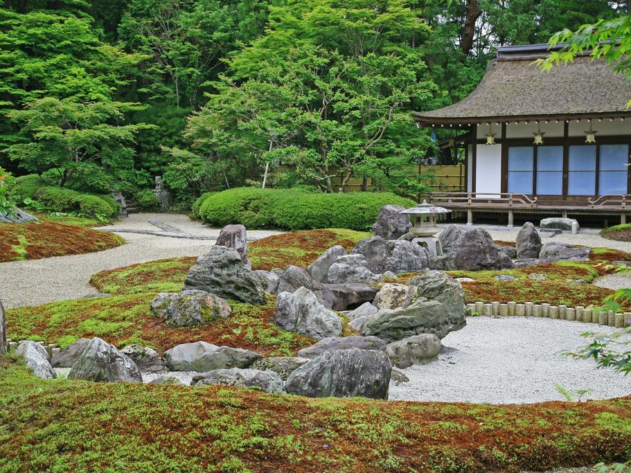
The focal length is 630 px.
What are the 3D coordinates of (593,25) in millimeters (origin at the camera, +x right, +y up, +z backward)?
(1153, 875, -2626)

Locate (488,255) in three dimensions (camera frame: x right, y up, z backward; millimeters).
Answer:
(3330, -360, -12153)

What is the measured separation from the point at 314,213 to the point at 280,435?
15.7 m

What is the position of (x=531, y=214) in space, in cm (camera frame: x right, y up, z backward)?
(751, 77, -2198)

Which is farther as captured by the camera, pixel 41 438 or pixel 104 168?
pixel 104 168

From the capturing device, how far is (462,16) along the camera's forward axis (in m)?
28.9

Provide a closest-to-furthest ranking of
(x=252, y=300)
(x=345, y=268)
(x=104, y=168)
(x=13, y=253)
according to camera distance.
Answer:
(x=252, y=300)
(x=345, y=268)
(x=13, y=253)
(x=104, y=168)

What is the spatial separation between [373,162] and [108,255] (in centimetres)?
1051

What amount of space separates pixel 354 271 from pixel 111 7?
25058 mm

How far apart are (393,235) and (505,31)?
1529 cm

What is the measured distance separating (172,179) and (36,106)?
6.24 meters

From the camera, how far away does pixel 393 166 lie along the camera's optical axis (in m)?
22.7

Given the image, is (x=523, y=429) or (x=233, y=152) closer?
(x=523, y=429)

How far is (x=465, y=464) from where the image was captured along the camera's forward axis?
354cm

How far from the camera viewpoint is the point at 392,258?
12.2 meters

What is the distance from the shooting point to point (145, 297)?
795 centimetres

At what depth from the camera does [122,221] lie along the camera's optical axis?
2274cm

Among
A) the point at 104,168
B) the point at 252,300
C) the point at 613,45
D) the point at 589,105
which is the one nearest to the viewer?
the point at 613,45

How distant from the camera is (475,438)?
379 centimetres

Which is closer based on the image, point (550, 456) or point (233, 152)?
point (550, 456)

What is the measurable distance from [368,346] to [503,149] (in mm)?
17073

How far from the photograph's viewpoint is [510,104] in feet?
68.2

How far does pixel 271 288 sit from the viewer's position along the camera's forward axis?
9.28 metres
